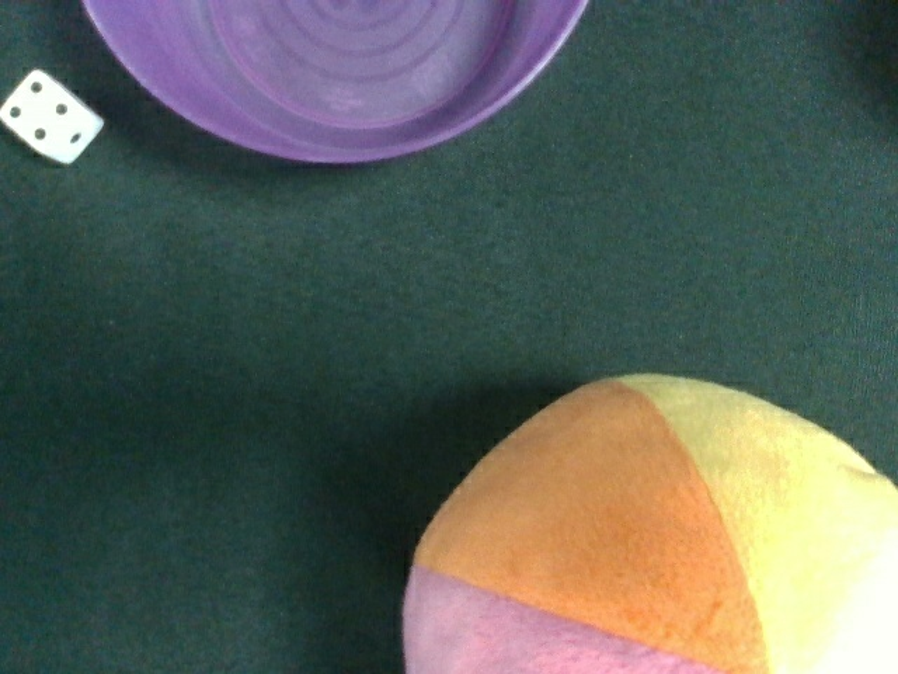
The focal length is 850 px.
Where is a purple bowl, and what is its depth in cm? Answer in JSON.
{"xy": [338, 72], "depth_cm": 22.5}
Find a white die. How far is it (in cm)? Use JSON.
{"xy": [52, 117], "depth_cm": 22.0}
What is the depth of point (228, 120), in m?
0.20
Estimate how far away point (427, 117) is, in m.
0.22
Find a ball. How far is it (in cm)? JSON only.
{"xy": [661, 548], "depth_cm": 13.8}
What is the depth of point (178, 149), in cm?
22.9
